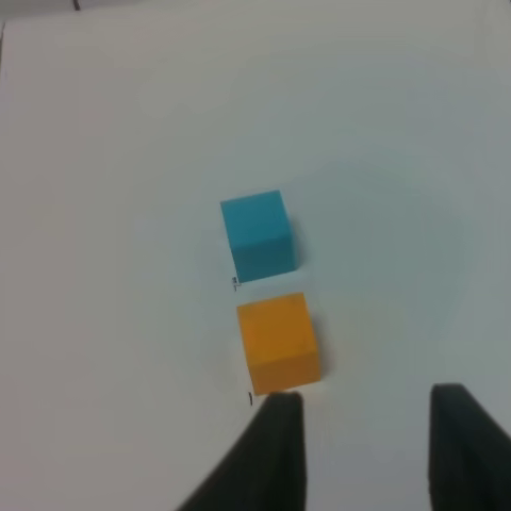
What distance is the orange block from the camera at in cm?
36.9
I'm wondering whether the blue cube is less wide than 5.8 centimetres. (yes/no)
yes
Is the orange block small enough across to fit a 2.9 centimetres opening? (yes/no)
no
